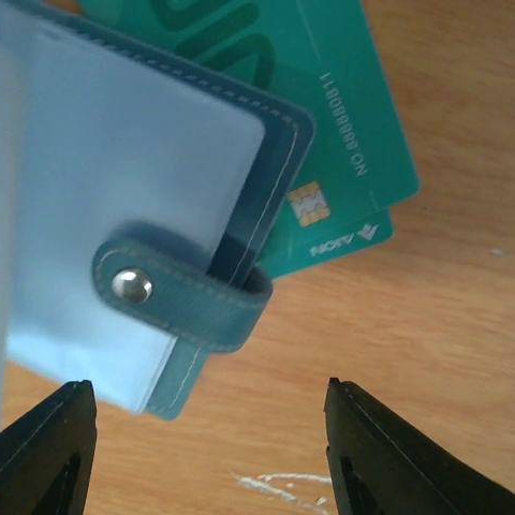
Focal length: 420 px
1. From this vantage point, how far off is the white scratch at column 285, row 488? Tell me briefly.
171 millimetres.
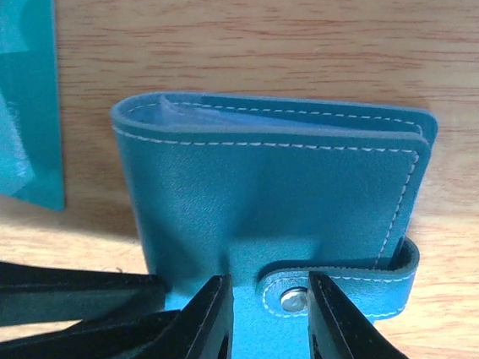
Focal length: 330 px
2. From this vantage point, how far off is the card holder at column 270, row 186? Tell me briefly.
79 millimetres.
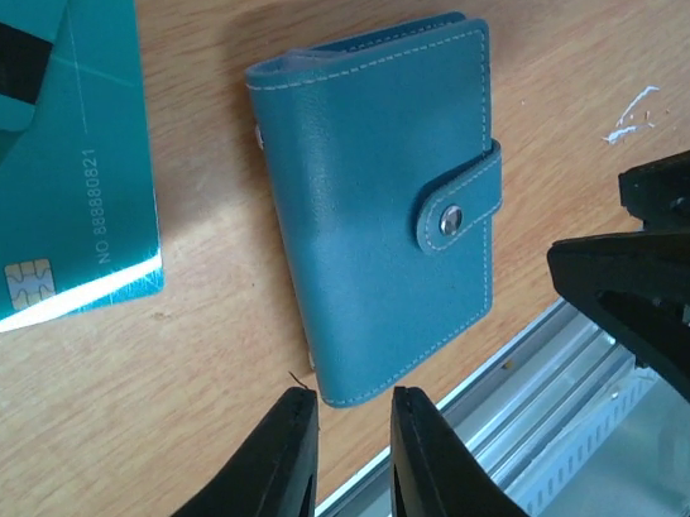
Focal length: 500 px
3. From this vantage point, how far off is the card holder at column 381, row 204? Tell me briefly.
134 millimetres.
